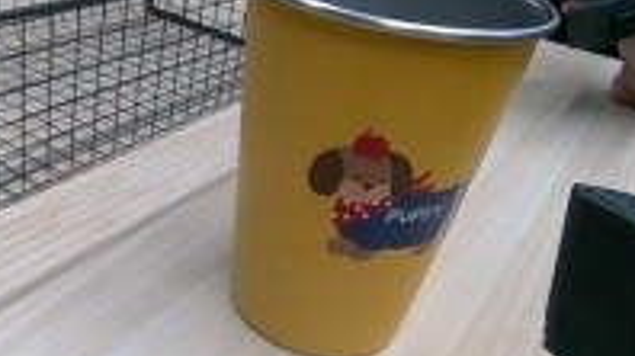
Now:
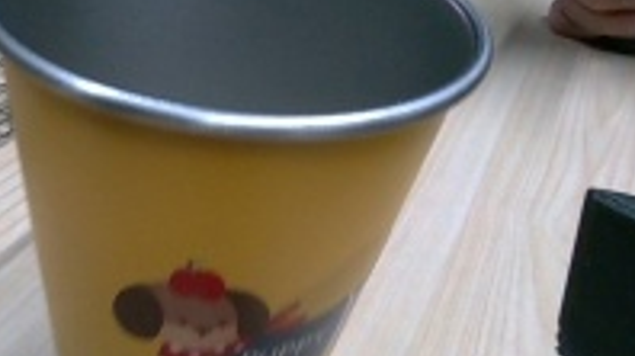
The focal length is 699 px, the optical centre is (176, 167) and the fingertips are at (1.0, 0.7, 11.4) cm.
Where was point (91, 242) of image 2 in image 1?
[302, 119]
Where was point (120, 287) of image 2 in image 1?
[317, 153]
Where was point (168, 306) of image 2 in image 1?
[348, 164]
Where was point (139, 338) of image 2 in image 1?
[322, 195]
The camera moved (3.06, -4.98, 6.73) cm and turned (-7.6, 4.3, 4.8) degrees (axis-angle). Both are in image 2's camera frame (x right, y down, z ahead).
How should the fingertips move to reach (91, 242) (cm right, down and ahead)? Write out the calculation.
Match in image 1: (302, 119)
Lens distortion: small
With the camera's turn undone = (302, 119) rotated by (7.6, -4.3, -4.8) degrees = (242, 17)
Parallax in y = 17 - 242 = -225 px
Pixels from centre = 17 - 167 = -150 px
Depth = (focal length * move down - pixels from centre * move ahead) / parallax = (699 * (-4.98) - (-150) * 6.73) / (-225) = (-3481.02 - (-1009.5)) / (-225) = -2471.52 / (-225) = 11.0 cm
Right of the camera = (x - centre x) * depth / focal length = (91 - 176) * 11.0 / 699 = -1.3 cm
Down from the camera = (y - centre y) * depth / focal length = (242 - 167) * 11.0 / 699 = 1.2 cm
Offset = (right, down, depth) - fingertips = (-1.3, 1.2, 11.0) - (1.0, 0.7, 11.4) = (-2.3, 0.5, -0.4) cm
Between the fingers? maybe
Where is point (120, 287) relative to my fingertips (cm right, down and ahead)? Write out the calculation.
Match in image 1: (317, 153)
Lens distortion: small
With the camera's turn undone = (317, 153) rotated by (7.6, -4.3, -4.8) degrees = (259, 51)
Parallax in y = 51 - 287 = -236 px
Pixels from centre = 51 - 167 = -116 px
Depth = (focal length * move down - pixels from centre * move ahead) / parallax = (699 * (-4.98) - (-116) * 6.73) / (-236) = (-3481.02 - (-780.68)) / (-236) = -2700.34 / (-236) = 11.4 cm
Right of the camera = (x - centre x) * depth / focal length = (120 - 176) * 11.4 / 699 = -0.9 cm
Down from the camera = (y - centre y) * depth / focal length = (287 - 167) * 11.4 / 699 = 2.0 cm
Offset = (right, down, depth) - fingertips = (-0.9, 2.0, 11.4) - (1.0, 0.7, 11.4) = (-1.9, 1.3, 0.0) cm
Between the fingers? maybe
